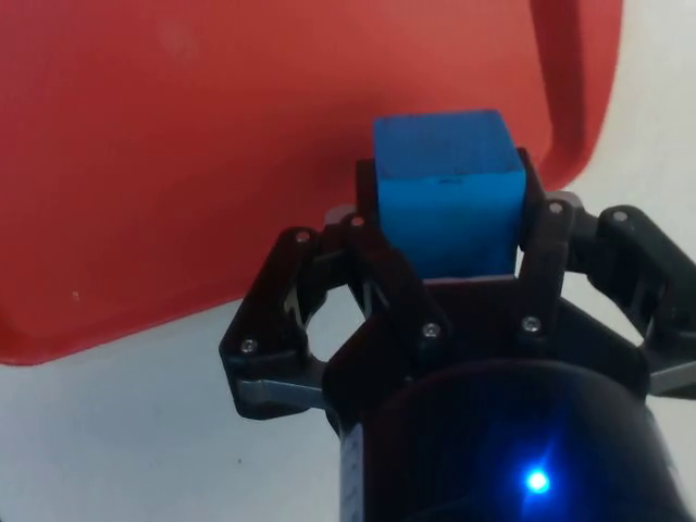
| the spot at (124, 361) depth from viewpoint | 409 millimeters. |
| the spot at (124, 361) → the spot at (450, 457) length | 340 millimeters. |
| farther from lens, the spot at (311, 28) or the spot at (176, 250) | The spot at (176, 250). |
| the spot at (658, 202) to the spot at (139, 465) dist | 370 millimeters. |
